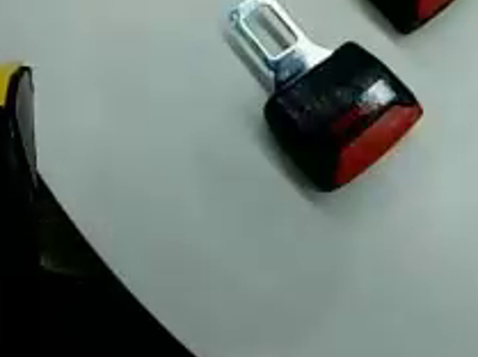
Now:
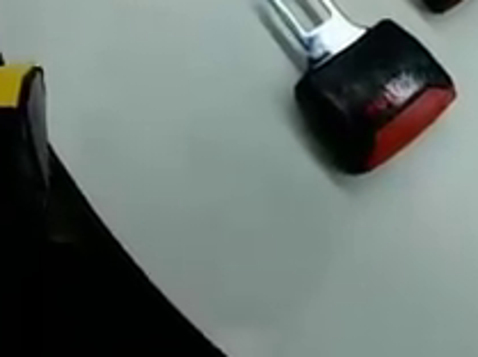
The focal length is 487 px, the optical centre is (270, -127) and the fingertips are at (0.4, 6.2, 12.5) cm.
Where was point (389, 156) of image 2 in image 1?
[357, 173]
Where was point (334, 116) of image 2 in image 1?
[301, 136]
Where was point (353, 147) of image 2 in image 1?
[321, 165]
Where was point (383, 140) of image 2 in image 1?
[349, 158]
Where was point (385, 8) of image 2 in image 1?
[350, 30]
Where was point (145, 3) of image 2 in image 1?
[121, 32]
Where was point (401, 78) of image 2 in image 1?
[366, 98]
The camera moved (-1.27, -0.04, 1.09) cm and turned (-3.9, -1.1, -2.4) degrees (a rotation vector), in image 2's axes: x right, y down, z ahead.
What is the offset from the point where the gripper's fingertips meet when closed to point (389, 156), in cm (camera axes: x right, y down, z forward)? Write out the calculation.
In image 1: (357, 173)
Lens distortion: too large to triangulate
Estimated depth ≈ 16.3 cm
Right of the camera ≈ 4.7 cm
Down from the camera ≈ 11.1 cm
Offset = (right, down, depth) - fingertips = (4.7, 11.1, 16.3) - (0.4, 6.2, 12.5) = (4.3, 4.9, 3.8) cm
Would the fingertips close on that exact spot? no
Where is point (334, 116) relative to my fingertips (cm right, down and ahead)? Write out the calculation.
In image 1: (301, 136)
Lens distortion: too large to triangulate
Estimated depth ≈ 16.4 cm
Right of the camera ≈ 2.4 cm
Down from the camera ≈ 9.1 cm
Offset = (right, down, depth) - fingertips = (2.4, 9.1, 16.4) - (0.4, 6.2, 12.5) = (2.0, 2.9, 3.9) cm
Would the fingertips close on that exact spot? no
